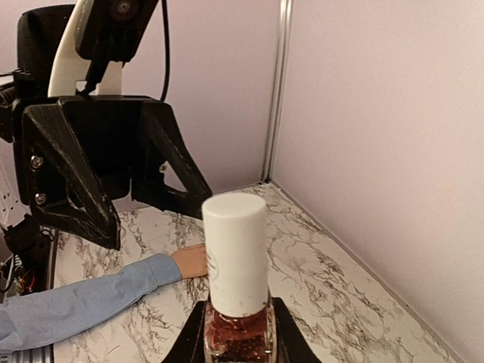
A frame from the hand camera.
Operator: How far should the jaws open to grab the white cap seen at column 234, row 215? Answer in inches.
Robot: 0.6 in
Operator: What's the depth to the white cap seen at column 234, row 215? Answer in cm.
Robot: 5.8 cm
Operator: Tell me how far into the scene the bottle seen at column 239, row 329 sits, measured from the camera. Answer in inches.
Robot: 2.6 in
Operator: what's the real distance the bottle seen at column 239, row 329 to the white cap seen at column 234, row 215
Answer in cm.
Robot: 3.5 cm
